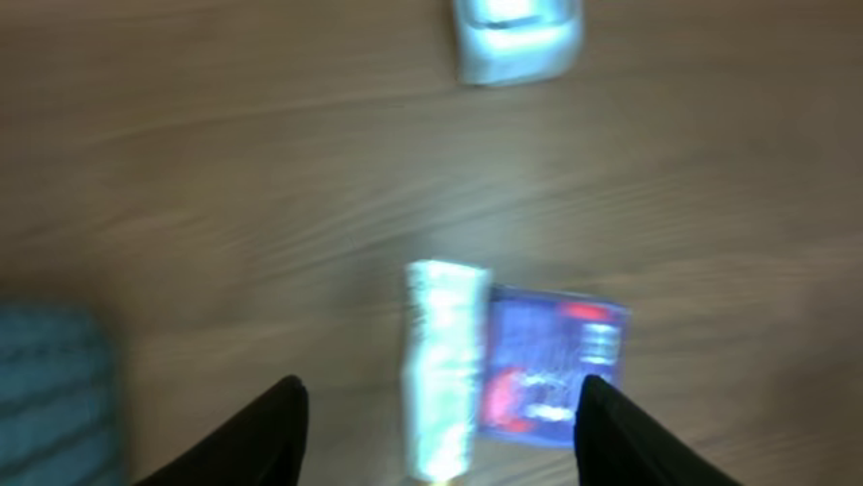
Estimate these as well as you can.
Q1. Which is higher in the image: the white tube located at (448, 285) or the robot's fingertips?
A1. the white tube located at (448, 285)

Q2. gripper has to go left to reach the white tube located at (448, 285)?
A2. no

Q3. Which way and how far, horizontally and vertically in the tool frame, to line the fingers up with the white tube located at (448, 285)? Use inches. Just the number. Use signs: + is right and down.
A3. (0.6, 5.6)

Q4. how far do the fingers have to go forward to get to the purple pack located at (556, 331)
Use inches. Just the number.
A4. 9.5

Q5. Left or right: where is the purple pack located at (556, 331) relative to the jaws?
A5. right

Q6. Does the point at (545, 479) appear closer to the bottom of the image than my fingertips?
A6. yes

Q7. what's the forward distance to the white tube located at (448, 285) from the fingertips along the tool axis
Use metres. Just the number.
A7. 0.279

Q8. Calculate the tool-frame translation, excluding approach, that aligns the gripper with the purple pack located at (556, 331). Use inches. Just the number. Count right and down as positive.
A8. (4.3, 6.5)

